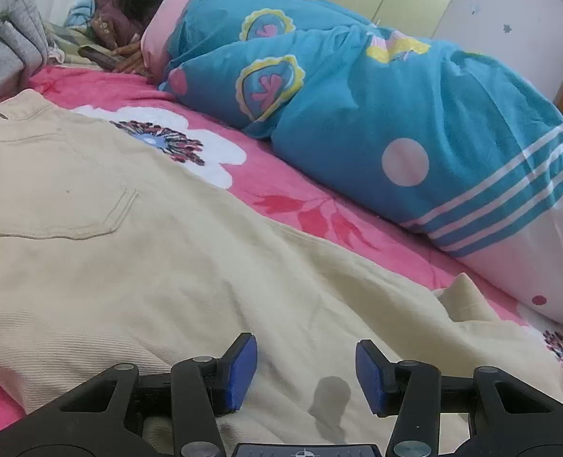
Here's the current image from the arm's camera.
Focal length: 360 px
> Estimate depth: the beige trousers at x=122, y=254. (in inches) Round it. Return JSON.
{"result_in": 7}
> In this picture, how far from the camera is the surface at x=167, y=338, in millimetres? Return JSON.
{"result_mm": 138}
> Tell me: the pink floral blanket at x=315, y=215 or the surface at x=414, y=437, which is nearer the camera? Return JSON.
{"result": "surface at x=414, y=437"}
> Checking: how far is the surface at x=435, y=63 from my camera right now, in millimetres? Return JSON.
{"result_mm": 423}
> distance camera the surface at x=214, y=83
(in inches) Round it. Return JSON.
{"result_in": 21}
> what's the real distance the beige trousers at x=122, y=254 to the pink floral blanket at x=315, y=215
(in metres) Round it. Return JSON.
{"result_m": 0.26}
